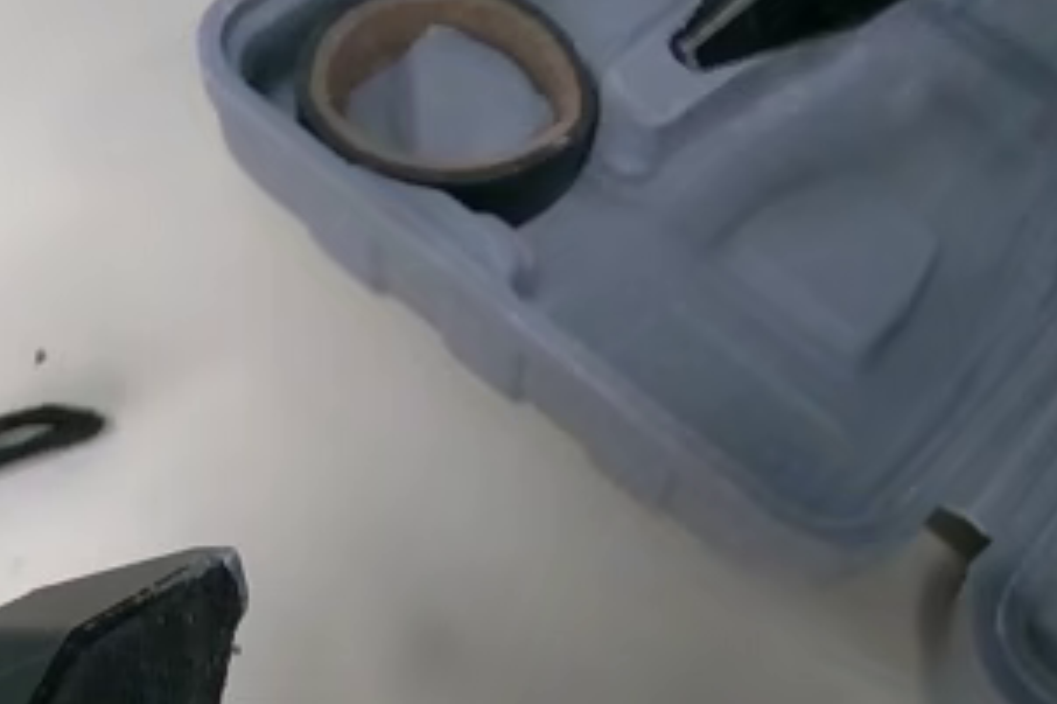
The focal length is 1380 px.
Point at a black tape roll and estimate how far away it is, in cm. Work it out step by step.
Pixel: (516, 187)
Endpoints: (320, 34), (594, 141)
Size in pixels = √((594 − 320)² + (141 − 34)²) = 294 px
Real size ≈ 4.2 cm
Depth = focal length × real size ÷ size in pixels = 1380 × 4.2 ÷ 294 = 19.7 cm
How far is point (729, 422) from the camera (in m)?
0.182
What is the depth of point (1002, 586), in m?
0.168
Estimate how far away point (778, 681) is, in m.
0.177
